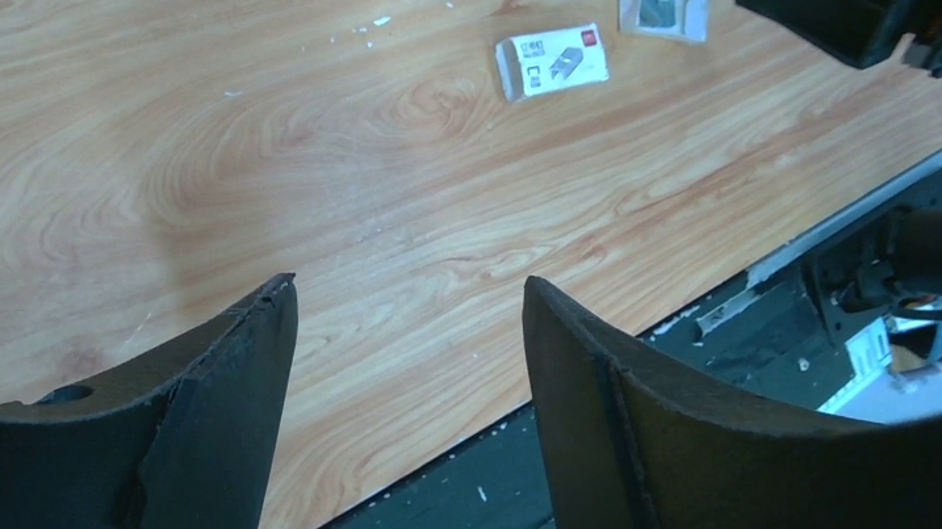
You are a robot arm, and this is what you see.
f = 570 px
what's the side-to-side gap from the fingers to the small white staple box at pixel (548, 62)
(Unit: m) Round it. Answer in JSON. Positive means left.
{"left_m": -0.07}
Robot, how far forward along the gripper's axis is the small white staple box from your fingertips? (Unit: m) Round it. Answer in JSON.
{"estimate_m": 0.16}
